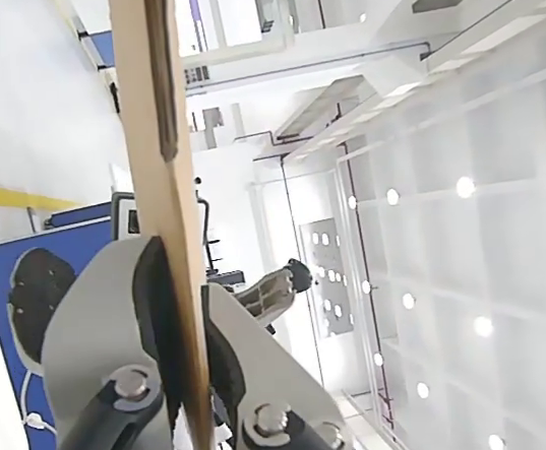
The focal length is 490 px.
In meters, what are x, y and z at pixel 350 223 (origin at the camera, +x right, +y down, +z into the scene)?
(1.163, -0.002, 7.593)

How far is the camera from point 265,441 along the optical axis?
0.081m

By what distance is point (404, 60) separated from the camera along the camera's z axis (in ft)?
18.701

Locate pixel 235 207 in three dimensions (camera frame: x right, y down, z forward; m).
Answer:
(-0.537, -0.239, 7.021)

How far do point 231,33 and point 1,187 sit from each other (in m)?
5.167

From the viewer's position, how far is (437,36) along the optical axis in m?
5.662

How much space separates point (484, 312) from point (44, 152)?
15.445ft

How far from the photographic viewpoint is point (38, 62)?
3.753 m

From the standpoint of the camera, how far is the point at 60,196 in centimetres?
346.4

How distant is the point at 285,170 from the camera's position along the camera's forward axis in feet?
23.934

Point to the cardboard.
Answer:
(163, 147)

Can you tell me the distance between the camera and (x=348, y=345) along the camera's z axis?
24.672ft

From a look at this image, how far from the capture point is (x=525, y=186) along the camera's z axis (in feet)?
15.644

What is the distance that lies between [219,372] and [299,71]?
19.342 ft

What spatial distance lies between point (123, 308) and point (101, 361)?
0.044ft
